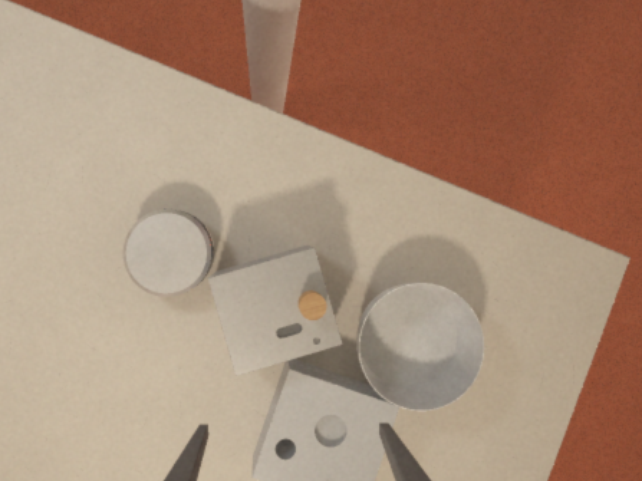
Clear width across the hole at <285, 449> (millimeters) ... 20
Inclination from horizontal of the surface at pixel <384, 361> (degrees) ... 0
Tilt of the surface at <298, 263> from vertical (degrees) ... 90
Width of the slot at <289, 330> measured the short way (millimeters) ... 9
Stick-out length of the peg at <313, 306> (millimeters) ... 18
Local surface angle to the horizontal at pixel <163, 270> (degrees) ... 0
